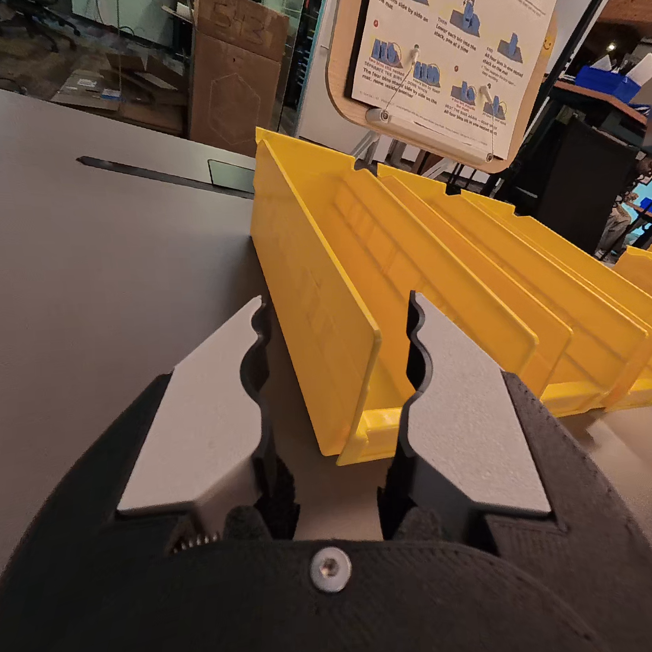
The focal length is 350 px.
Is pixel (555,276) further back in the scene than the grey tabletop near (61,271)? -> yes
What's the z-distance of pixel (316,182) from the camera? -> Approximately 36.6 cm.
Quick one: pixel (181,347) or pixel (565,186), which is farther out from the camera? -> The farther one is pixel (565,186).
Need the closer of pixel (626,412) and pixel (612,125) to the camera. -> Pixel (626,412) sits closer.
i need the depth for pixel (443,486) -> It's 6.5 cm away.
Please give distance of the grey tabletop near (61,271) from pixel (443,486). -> Around 28.5 cm.
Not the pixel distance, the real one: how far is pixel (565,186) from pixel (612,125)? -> Around 166.1 cm, point to point.
